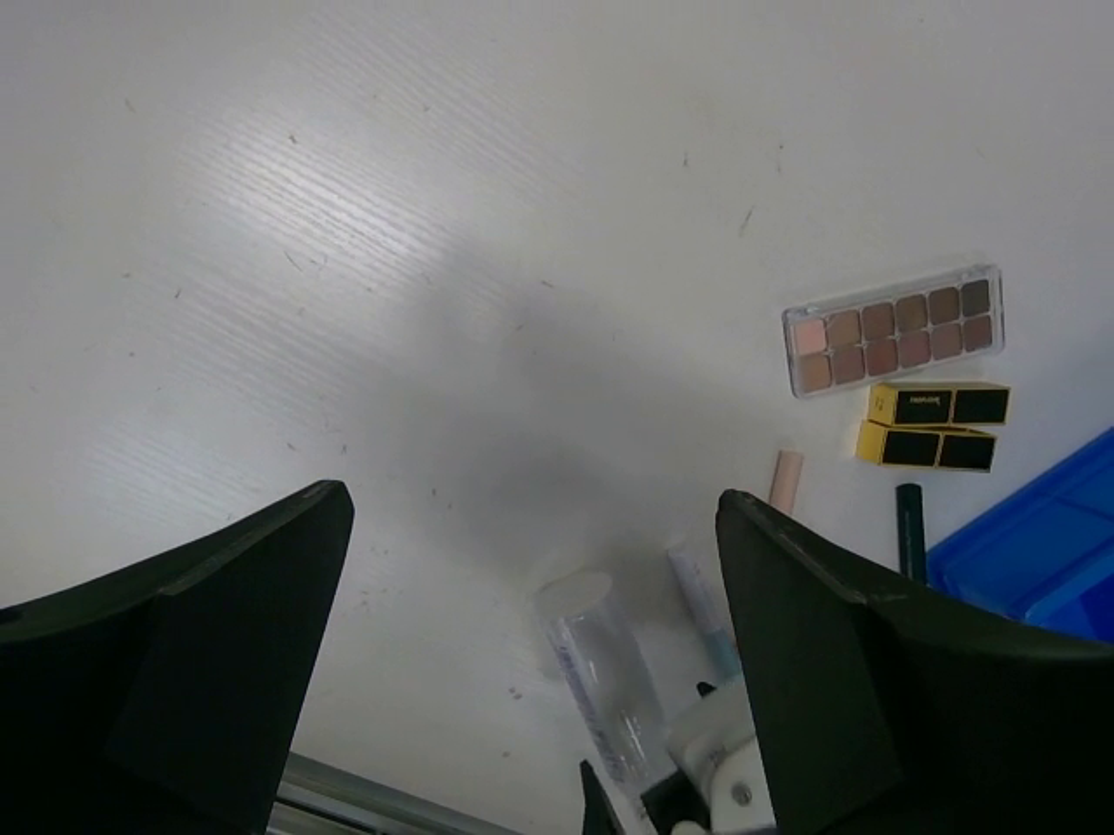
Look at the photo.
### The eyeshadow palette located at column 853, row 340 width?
2.0 in

